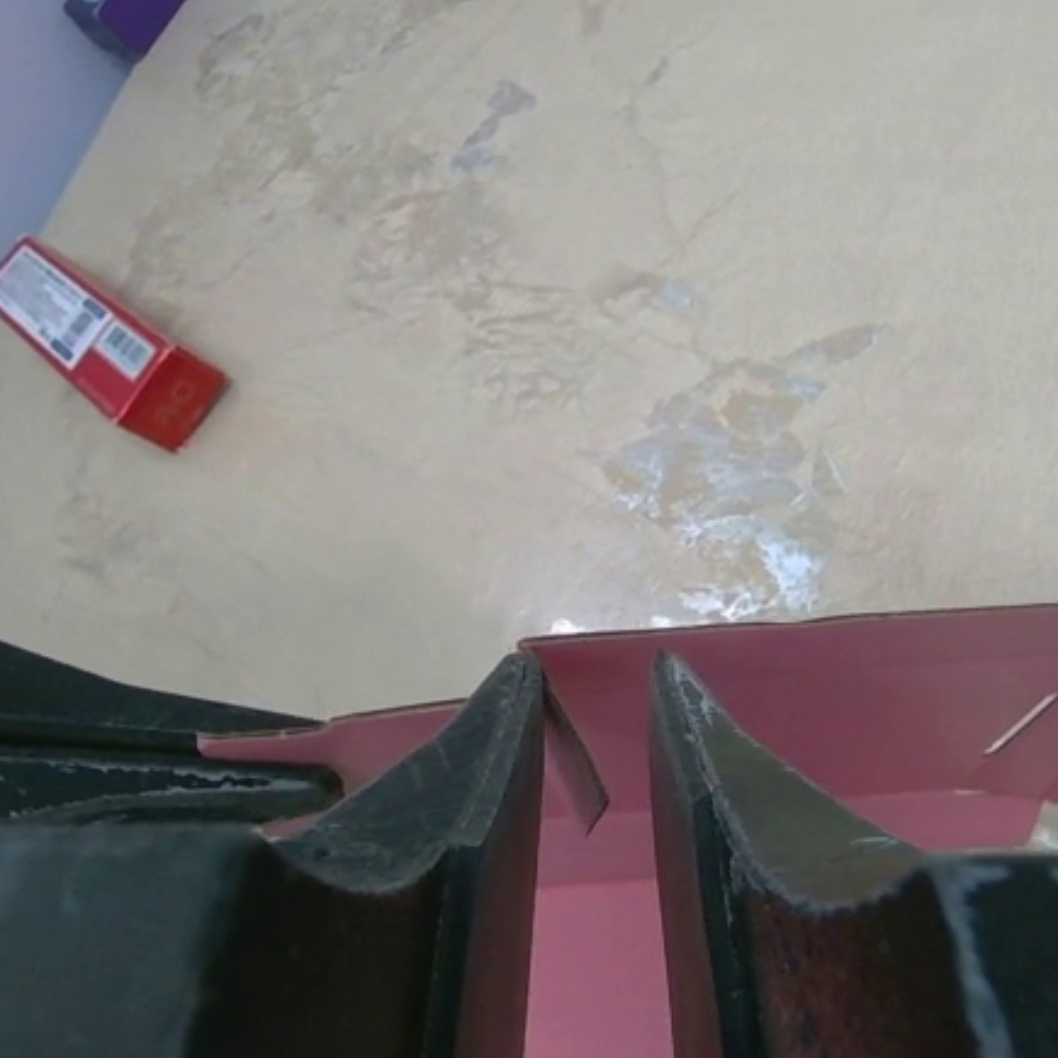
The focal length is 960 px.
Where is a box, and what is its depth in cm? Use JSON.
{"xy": [144, 380], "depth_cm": 46.2}
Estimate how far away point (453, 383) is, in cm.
43.4
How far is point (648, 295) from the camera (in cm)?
40.7
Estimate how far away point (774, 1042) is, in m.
0.061
